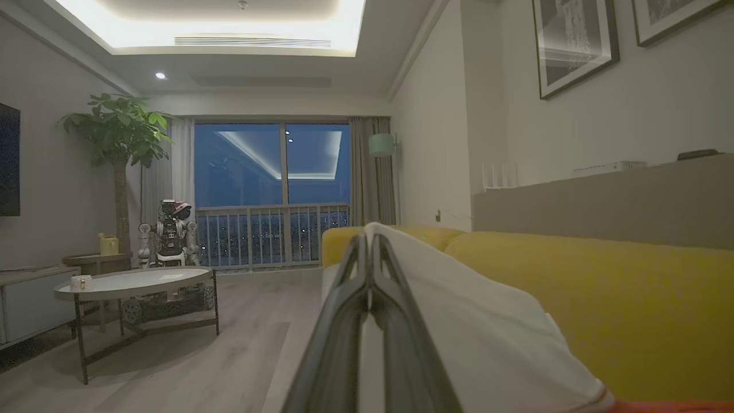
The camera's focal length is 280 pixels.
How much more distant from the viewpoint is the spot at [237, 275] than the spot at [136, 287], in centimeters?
~212 cm
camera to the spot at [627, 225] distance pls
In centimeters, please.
~82 cm
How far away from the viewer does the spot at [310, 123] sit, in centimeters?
~372 cm
